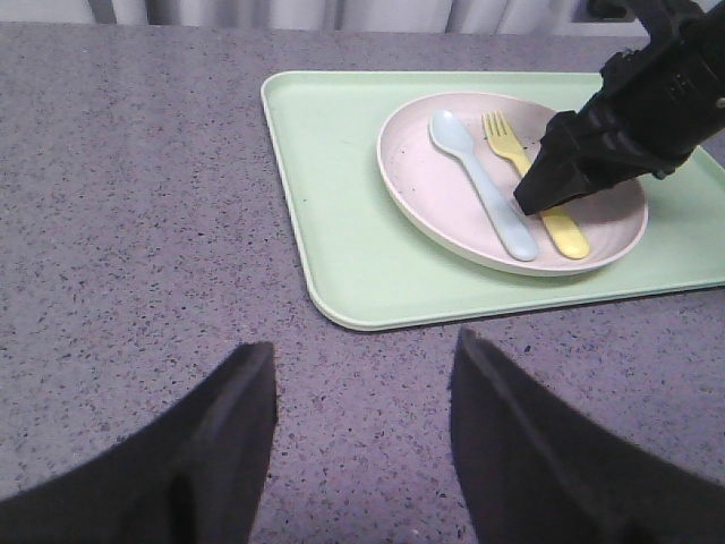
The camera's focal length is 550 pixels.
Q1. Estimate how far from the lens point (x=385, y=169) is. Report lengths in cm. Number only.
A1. 39.8

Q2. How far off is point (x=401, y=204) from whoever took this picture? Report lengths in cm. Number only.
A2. 36.3

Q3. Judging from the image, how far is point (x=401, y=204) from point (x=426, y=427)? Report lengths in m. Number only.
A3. 0.142

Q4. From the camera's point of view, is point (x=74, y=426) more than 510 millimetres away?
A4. no

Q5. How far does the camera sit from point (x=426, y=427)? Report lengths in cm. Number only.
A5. 28.9

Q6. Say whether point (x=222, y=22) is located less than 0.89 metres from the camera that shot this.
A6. yes

